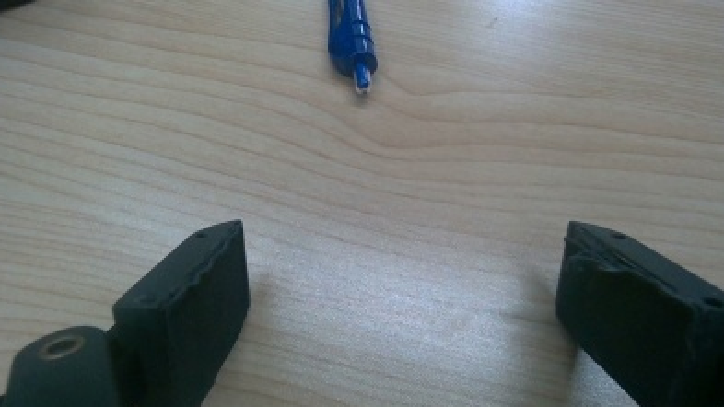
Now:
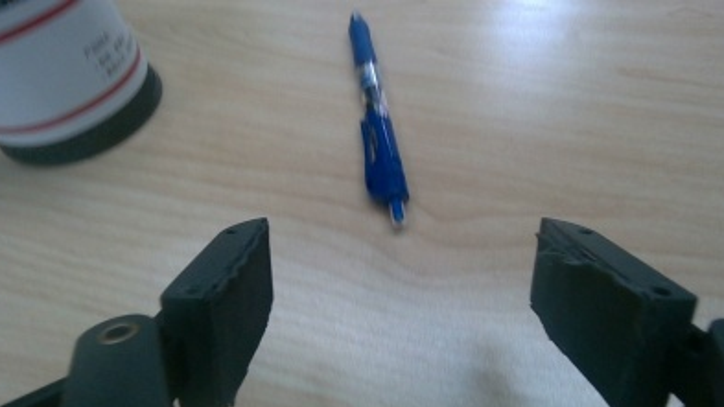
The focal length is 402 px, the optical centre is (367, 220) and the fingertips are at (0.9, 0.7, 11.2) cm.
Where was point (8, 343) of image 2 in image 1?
out of view
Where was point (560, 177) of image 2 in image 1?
[548, 58]
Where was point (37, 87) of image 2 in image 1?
out of view
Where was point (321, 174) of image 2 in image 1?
[279, 43]
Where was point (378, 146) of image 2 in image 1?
[344, 8]
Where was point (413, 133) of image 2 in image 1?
[386, 6]
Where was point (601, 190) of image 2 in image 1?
[590, 72]
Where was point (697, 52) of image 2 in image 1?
out of view
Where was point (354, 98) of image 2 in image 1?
out of view
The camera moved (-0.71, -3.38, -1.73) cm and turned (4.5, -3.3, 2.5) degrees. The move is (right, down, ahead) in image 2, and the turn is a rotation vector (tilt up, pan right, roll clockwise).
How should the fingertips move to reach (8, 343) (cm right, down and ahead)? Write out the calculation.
In image 1: out of view, so can't triangulate
Depth by eye ≈ 14.2 cm
Right of the camera = (x - centre x) · depth / focal length = (8 - 367) · 14.2 / 402 = -12.7 cm
Down from the camera = (y - centre y) · depth / focal length = (343 - 220) · 14.2 / 402 = 4.3 cm
Offset = (right, down, depth) - fingertips = (-12.7, 4.3, 14.2) - (0.9, 0.7, 11.2) = (-13.6, 3.6, 3.0) cm
Between the fingers? no
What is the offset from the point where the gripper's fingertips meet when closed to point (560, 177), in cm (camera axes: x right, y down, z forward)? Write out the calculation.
In image 1: (548, 58)
Lens distortion: small
Without the rotation = (548, 58) rotated by (-4.5, 3.3, -2.5) degrees = (564, 82)
Parallax in y = 82 - 177 = -95 px
Pixels from centre = 82 - 220 = -138 px
Depth = (focal length · move down - pixels from centre · move ahead) / parallax = (402 · (-3.38) - (-138) · (-1.73)) / (-95) = (-1358.76 - 238.74) / (-95) = -1597.5 / (-95) = 16.8 cm
Right of the camera = (x - centre x) · depth / focal length = (560 - 367) · 16.8 / 402 = 8.1 cm
Down from the camera = (y - centre y) · depth / focal length = (177 - 220) · 16.8 / 402 = -1.8 cm
Offset = (right, down, depth) - fingertips = (8.1, -1.8, 16.8) - (0.9, 0.7, 11.2) = (7.2, -2.5, 5.6) cm
Between the fingers? no
